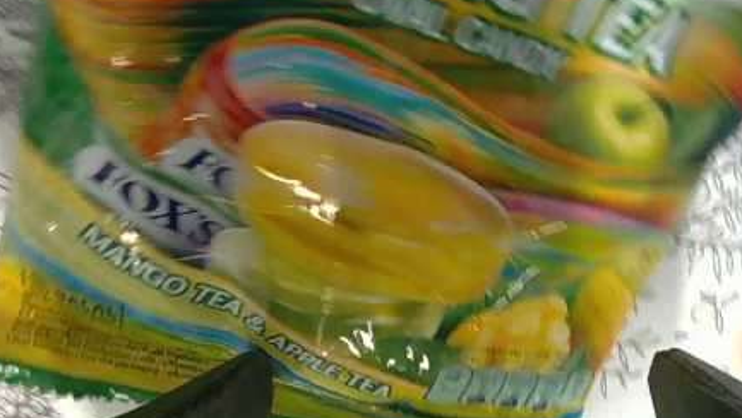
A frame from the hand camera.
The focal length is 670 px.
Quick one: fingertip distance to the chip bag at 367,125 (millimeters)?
I'd put it at 62 millimeters.
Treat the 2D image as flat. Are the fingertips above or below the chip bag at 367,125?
In the 2D image, the fingertips are below the chip bag at 367,125.
